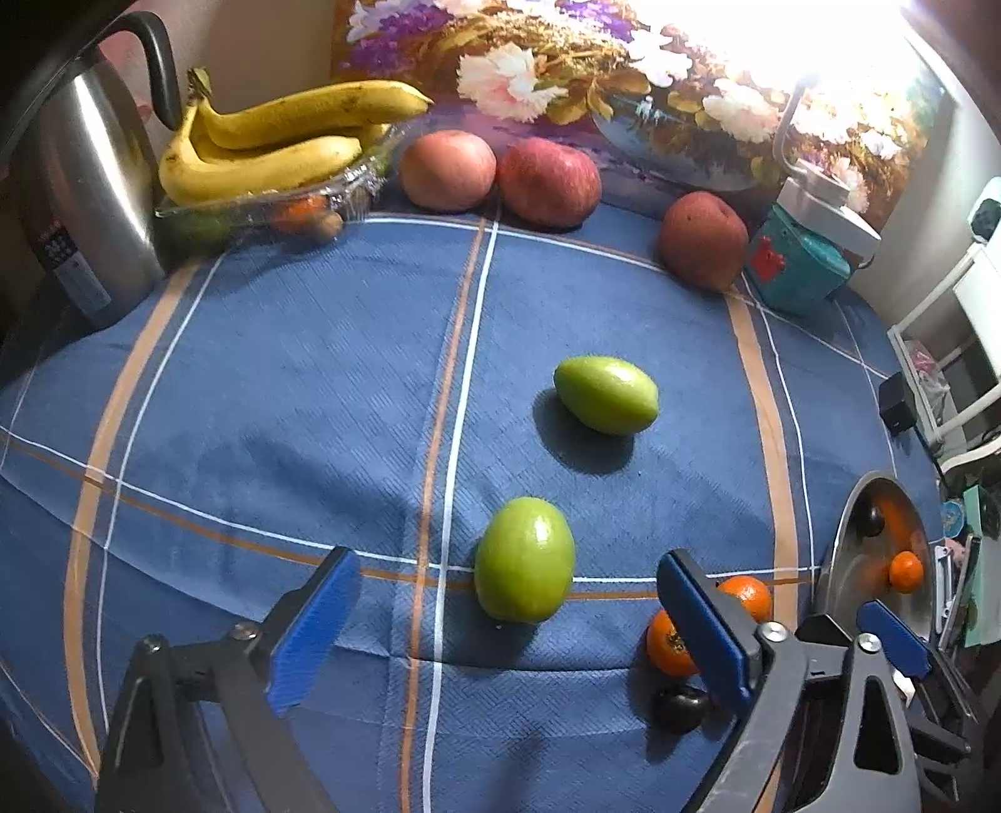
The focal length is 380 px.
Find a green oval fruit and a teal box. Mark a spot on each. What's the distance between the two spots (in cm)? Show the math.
Green oval fruit: pixel (523, 574), depth ≈ 12.8 cm
Teal box: pixel (794, 266), depth ≈ 23.5 cm
Gap across the image ≈ 31.0 cm
Depth gap = 23.5 - 12.8 = 10.7 cm
Distance = √(gap across the image² + depth gap²) = √(31.0² + 10.7²) = 32.8 cm
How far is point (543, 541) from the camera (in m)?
0.135
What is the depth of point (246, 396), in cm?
16.8
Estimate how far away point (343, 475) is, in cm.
16.2
